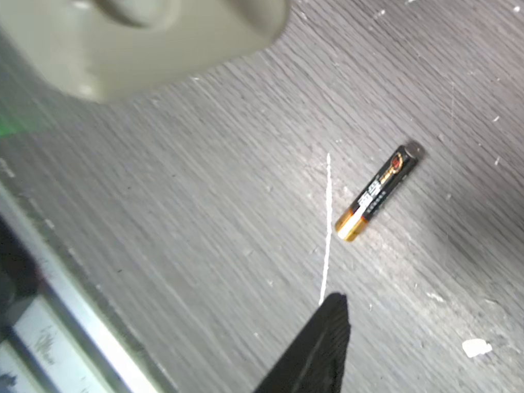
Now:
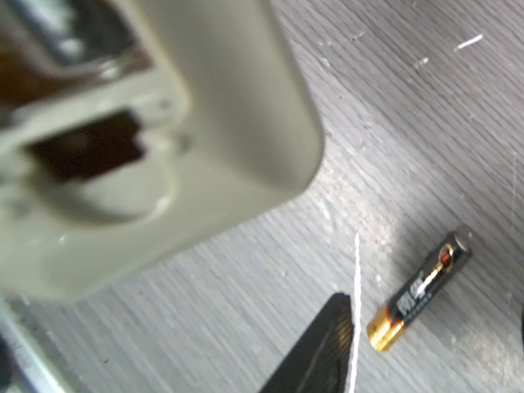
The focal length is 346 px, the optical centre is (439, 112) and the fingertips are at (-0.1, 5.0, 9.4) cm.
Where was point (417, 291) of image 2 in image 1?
[374, 189]
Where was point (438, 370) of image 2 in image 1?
[393, 260]
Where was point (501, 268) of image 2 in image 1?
[442, 175]
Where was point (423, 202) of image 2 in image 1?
[381, 125]
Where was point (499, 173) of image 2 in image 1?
[440, 99]
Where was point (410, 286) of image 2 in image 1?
[369, 187]
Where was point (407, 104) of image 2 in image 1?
[368, 47]
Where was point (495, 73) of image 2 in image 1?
[437, 21]
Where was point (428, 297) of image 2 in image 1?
[383, 195]
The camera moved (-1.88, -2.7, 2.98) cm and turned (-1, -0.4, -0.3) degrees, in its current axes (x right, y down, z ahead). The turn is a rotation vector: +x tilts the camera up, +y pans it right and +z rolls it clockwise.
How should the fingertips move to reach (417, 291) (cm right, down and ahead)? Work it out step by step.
In image 1: (374, 189)
Lens distortion: small
Corrected for the turn = (374, 189) rotated by (1, 0.4, 0.3) degrees = (376, 182)
Parallax in y = 182 - 291 = -109 px
Pixels from centre = 182 - 112 = 70 px
Depth = (focal length * move down - pixels from centre * move ahead) / parallax = (346 * (-2.7) - 70 * 2.98) / (-109) = (-934.2 - 208.6) / (-109) = -1142.8 / (-109) = 10.5 cm
Right of the camera: about -0.6 cm
Down from the camera: about 5.1 cm
Offset = (right, down, depth) - fingertips = (-0.6, 5.1, 10.5) - (-0.1, 5.0, 9.4) = (-0.5, 0.1, 1.1) cm
Would closing now pinch that exact spot? maybe
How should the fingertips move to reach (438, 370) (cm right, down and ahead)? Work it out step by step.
In image 1: (393, 260)
Lens distortion: small
Corrected for the turn = (393, 260) rotated by (1, 0.4, 0.3) degrees = (395, 253)
Parallax in y = 253 - 370 = -117 px
Pixels from centre = 253 - 112 = 141 px
Depth = (focal length * move down - pixels from centre * move ahead) / parallax = (346 * (-2.7) - 141 * 2.98) / (-117) = (-934.2 - 420.18) / (-117) = -1354.38 / (-117) = 11.6 cm
Right of the camera: about 0.0 cm
Down from the camera: about 8.1 cm
Offset = (right, down, depth) - fingertips = (0.0, 8.1, 11.6) - (-0.1, 5.0, 9.4) = (0.1, 3.1, 2.2) cm
Would closing now pinch that exact spot? no
